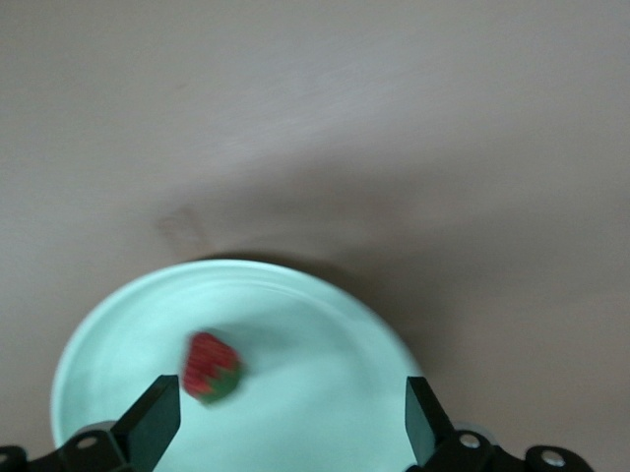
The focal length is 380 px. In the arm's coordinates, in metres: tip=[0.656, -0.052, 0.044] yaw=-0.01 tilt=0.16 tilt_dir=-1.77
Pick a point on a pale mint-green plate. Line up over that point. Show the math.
Pale mint-green plate: at (325, 333)
Where the gripper would land: (301, 332)
Offset right in the picture ~ 0.013 m
Offset up in the picture ~ 0.000 m
Picture right, in the arm's axes = (cos(yaw), sin(yaw)) = (cos(-0.01), sin(-0.01)) = (1.000, -0.010)
Picture up, in the arm's axes = (-sin(yaw), cos(yaw)) = (0.010, 1.000)
Move = offset right * picture right + offset up * picture up = 0.013 * (1.000, -0.010) + 0.000 * (0.010, 1.000) = (0.013, 0.000) m
Goal = tip + move = (0.656, -0.052) + (0.013, 0.000) = (0.669, -0.052) m
Distance to move = sqrt(0.013**2 + 0.000**2) = 0.013 m
Lined up before the move (within 0.02 m)? 0.013 < 0.02, so yes
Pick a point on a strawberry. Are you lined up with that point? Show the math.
Strawberry: at (212, 366)
Where the gripper would land: (301, 332)
Offset right in the picture ~ -0.044 m
Offset up in the picture ~ -0.006 m
Picture right, in the arm's axes = (cos(yaw), sin(yaw)) = (cos(-0.01), sin(-0.01)) = (1.000, -0.010)
Picture up, in the arm's axes = (-sin(yaw), cos(yaw)) = (0.010, 1.000)
Move = offset right * picture right + offset up * picture up = -0.044 * (1.000, -0.010) + (-0.006) * (0.010, 1.000) = (-0.044, -0.006) m
Goal = tip + move = (0.656, -0.052) + (-0.044, -0.006) = (0.612, -0.058) m
Distance to move = sqrt((-0.044)**2 + (-0.006)**2) = 0.044 m
Lined up (within 0.02 m)? 0.044 >= 0.02, so no
